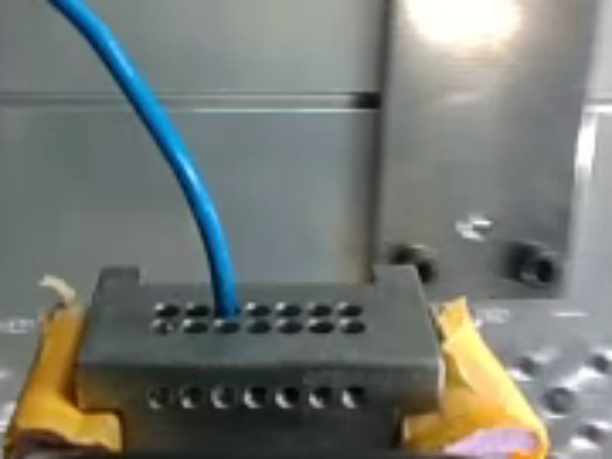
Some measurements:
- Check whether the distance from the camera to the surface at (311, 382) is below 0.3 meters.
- yes
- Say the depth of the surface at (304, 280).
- 0.254 meters
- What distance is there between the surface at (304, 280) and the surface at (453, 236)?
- 0.038 meters
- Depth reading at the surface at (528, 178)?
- 0.252 meters
